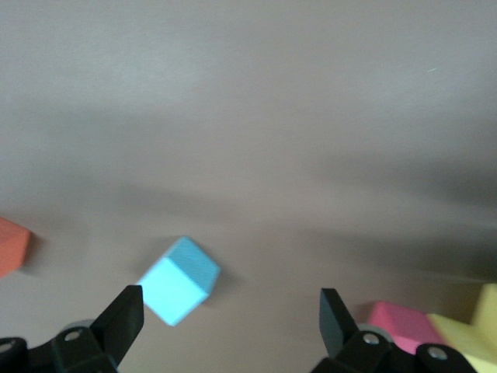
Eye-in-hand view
**To list the red block near x=14, y=236 ahead of the light blue foam cube near x=176, y=284 when naming things across the image from one edge to the other, which edge, left or right, do you begin at? Answer in JSON.**
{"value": "left"}

**Of the red block near x=14, y=236 or the light blue foam cube near x=176, y=284, which one would someone be wrong to call the one on the right in this photo? Answer in JSON.**
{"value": "the red block"}

**Within the frame, could more equal-width items be lined up side by side to the right of the pink block near x=408, y=325 than to its left? Answer in JSON.**
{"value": "no"}

**For the shortest reach from an image edge to the yellow block near x=461, y=336, should the arm enter from the right or left edge? Answer in JSON.**
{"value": "right"}

